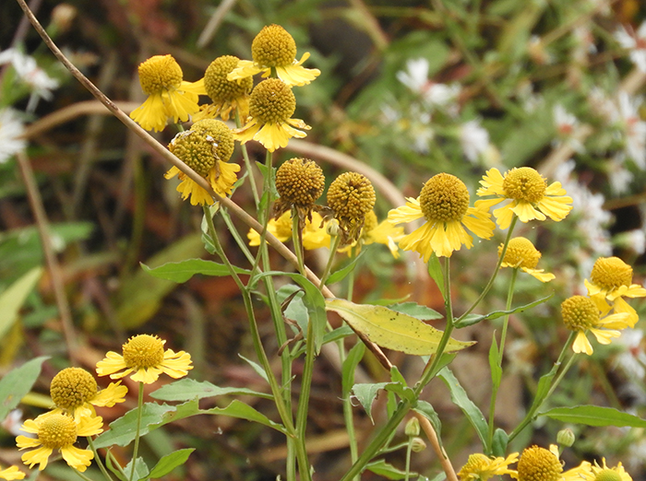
- 100 millimetres: is the sneezeweed flower near [442, 218] farther than that from the camera?
- Yes
- What's the as-the-crow-flies distance from the yellow-green flower disc near [444, 198] to the lance-shaped leaf near [392, 328]? A rough figure will do.
- The estimated distance from the lance-shaped leaf near [392, 328] to the yellow-green flower disc near [444, 198] is 42 millimetres.
- Q: distance between the spherical flower head near [145, 360] and the sneezeweed flower near [442, 218]? A rough figure will do.
- The sneezeweed flower near [442, 218] lies at a distance from the spherical flower head near [145, 360] of about 98 millimetres.
- In this image, is pixel [435, 218] over 500 millimetres away from the camera?
- No
- Any idea how far pixel [272, 202] is from pixel [284, 186]? A rough figure will do.
- The distance from pixel [272, 202] to pixel [284, 186] is 6 millimetres.
- Give me the range from the camera to the spherical flower head near [145, 360]. A rough figure will do.
- The spherical flower head near [145, 360] lies at roughly 298 millimetres from the camera.
- depth from camera for the lance-shaped leaf near [392, 328]
A rough figure will do.
- The estimated depth of the lance-shaped leaf near [392, 328] from the camera is 282 millimetres.
